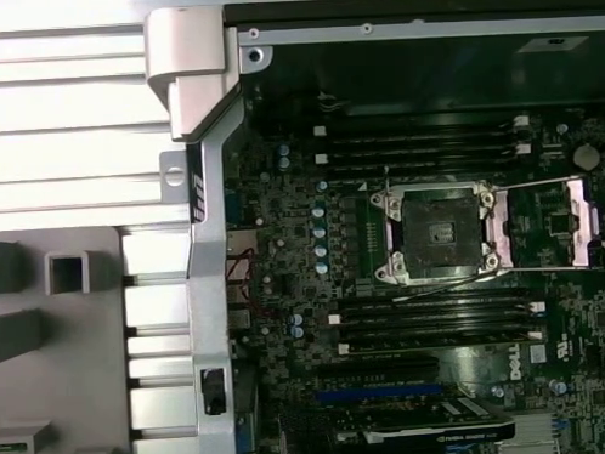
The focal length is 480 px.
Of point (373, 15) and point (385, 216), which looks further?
point (385, 216)

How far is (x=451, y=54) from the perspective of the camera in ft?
0.81

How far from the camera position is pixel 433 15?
0.717 feet

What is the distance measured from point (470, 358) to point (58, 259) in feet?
1.00

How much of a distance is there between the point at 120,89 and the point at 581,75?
1.062ft

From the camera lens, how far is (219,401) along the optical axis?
20.1 cm

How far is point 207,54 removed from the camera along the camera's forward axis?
209mm

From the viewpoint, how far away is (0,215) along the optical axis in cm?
36.3

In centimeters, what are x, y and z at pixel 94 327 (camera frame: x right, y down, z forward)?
(-16.0, 7.7, 35.8)

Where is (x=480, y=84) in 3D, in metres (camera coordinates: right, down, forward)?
(0.112, -0.090, 0.312)

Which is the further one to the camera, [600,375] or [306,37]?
[600,375]

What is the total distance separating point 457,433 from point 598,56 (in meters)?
0.23

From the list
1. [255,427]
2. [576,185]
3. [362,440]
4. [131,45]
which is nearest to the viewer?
[255,427]

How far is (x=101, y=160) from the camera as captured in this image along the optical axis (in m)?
0.37

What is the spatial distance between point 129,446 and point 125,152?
8.93 inches

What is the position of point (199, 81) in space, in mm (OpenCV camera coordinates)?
(-45, -64, 211)

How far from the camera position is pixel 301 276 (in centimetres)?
35.6

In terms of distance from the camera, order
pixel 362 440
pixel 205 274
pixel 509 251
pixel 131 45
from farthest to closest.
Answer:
pixel 131 45
pixel 509 251
pixel 362 440
pixel 205 274

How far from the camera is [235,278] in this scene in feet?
1.06

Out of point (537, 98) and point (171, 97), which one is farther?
point (537, 98)

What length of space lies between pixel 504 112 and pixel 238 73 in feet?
0.79

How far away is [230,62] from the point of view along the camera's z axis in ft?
0.70

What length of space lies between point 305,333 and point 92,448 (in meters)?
0.18
